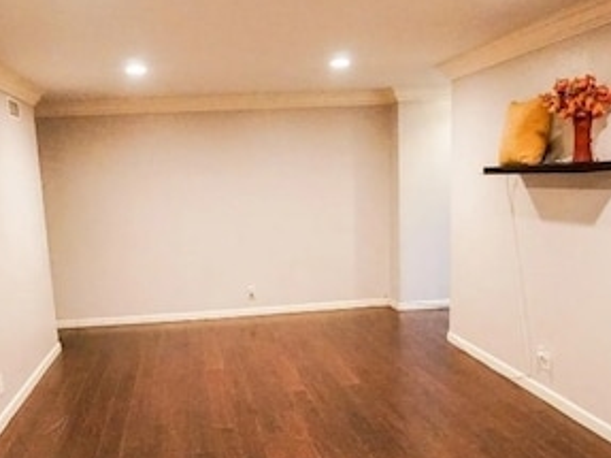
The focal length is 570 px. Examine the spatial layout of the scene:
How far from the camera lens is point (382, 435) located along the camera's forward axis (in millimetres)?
3321

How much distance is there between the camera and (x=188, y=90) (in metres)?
5.56

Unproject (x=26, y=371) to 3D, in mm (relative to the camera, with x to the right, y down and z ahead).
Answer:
(-2166, 1107, 4161)

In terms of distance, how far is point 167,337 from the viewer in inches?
220

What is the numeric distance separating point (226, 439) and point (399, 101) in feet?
13.8

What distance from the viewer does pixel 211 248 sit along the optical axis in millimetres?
6271

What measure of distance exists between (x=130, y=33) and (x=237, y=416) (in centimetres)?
240

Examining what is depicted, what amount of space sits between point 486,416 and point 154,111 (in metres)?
4.35

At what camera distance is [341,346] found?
5149 mm

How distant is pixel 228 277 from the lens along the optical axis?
633cm

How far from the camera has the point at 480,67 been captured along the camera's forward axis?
4.54 m

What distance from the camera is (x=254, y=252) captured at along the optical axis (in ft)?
20.9

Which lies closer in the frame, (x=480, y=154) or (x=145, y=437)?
(x=145, y=437)

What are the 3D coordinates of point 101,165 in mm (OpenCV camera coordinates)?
(-2170, -652, 5961)

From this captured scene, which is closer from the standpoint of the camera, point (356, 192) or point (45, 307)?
point (45, 307)

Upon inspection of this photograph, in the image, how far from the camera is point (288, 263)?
6463mm

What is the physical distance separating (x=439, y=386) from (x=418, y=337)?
4.22 ft

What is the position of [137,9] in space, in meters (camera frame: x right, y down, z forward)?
(-0.82, -1.04, 2.81)

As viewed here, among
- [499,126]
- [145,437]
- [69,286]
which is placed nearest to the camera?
[145,437]

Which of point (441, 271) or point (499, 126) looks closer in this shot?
point (499, 126)

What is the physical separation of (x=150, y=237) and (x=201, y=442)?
3289 millimetres

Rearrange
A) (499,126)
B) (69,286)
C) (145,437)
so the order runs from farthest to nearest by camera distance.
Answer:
(69,286) → (499,126) → (145,437)

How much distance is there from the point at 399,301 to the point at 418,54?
295cm
